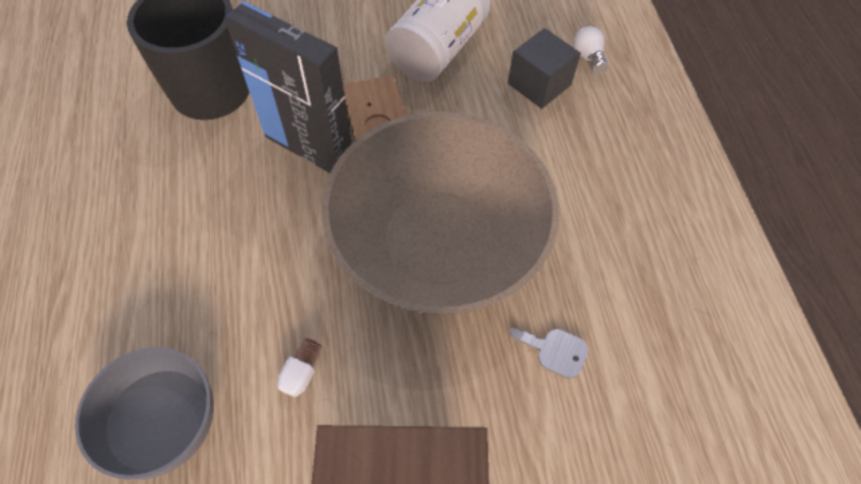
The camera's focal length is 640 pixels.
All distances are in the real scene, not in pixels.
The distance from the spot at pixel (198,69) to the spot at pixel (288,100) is 7.7 cm.
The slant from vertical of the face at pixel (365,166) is 34°.
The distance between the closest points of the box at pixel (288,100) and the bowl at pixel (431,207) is 1.2 cm.
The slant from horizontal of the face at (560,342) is 0°.
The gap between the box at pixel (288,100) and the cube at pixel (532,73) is 14.2 cm.
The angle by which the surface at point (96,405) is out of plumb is 13°.
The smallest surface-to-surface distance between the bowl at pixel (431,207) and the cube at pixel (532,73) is 6.8 cm.
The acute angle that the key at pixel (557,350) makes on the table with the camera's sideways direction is 26°.
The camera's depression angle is 61°.
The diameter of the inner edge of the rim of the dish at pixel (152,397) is 7.0 cm.
